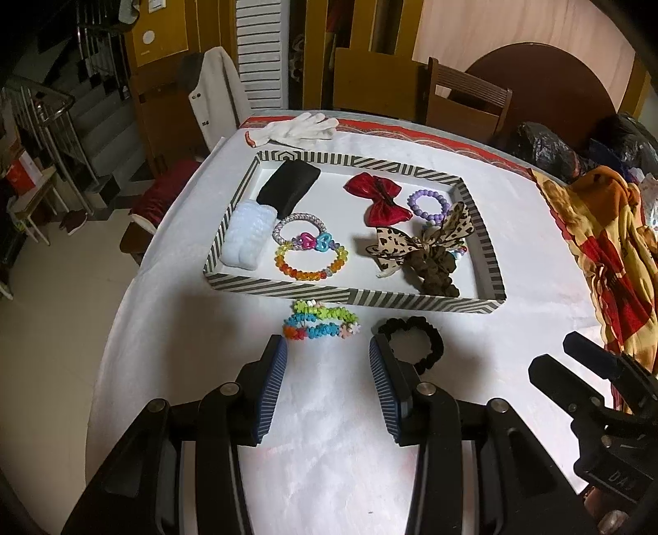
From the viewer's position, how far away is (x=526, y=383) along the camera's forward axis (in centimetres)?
21.9

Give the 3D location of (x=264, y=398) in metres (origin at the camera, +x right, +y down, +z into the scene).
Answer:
(-0.022, 0.042, 0.077)

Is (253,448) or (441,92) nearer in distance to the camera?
(253,448)

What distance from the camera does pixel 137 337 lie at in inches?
8.65

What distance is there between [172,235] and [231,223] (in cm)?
11.3

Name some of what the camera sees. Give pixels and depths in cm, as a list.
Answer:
- red bow (381, 200): 33.2 cm
- white glove (296, 128): 44.5 cm
- leopard bow (415, 243): 27.9 cm
- striped tray (354, 297): 24.4 cm
- black scrunchie (436, 346): 22.9 cm
- black pouch (288, 187): 31.1 cm

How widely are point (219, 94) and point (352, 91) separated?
1.664 ft

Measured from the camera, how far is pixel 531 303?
28.0 cm

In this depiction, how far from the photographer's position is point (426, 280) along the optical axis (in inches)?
10.28

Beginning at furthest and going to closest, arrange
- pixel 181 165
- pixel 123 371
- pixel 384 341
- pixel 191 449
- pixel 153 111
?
1. pixel 181 165
2. pixel 153 111
3. pixel 123 371
4. pixel 191 449
5. pixel 384 341

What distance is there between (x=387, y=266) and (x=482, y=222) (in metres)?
0.162

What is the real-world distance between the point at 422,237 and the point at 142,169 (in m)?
2.359

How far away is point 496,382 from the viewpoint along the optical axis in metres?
0.221

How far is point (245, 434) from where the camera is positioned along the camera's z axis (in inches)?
2.45

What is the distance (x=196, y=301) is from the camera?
0.250m

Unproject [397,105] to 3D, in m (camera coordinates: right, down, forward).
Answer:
(0.268, -0.680, 0.816)

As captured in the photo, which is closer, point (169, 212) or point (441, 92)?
point (169, 212)

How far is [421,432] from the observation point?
6.4cm
